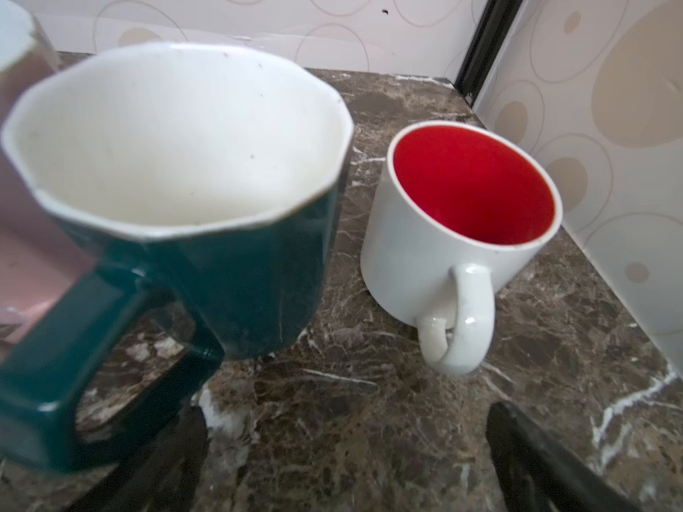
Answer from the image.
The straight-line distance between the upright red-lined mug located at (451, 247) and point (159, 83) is 5 inches.
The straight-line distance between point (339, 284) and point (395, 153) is 3 inches.
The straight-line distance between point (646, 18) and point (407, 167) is 11 inches.
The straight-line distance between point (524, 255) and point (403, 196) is 2 inches.
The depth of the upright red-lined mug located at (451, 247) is 4 inches.
